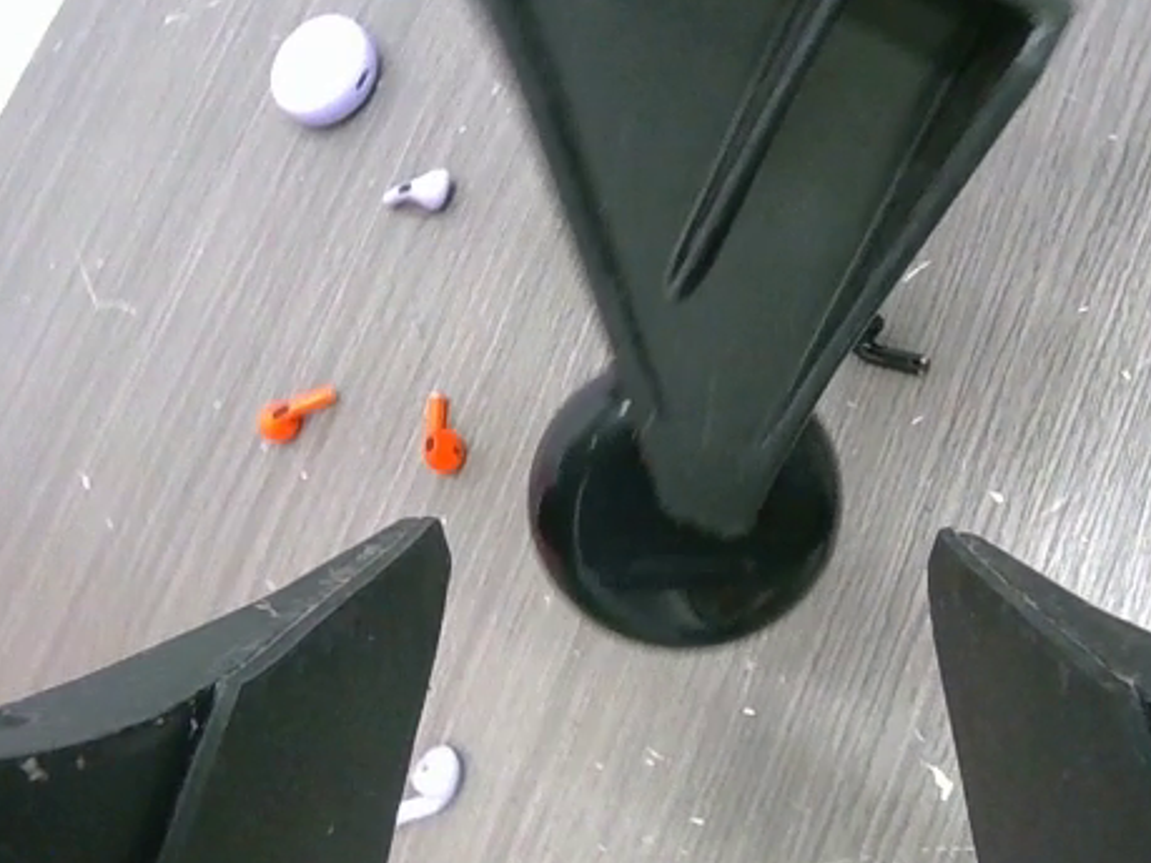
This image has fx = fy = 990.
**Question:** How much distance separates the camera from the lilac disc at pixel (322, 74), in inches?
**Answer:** Maybe 16.3 inches.

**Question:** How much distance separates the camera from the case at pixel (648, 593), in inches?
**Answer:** Maybe 5.9 inches.

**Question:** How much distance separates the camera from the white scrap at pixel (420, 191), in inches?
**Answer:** Maybe 15.0 inches.

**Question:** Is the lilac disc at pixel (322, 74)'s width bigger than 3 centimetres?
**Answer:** Yep.

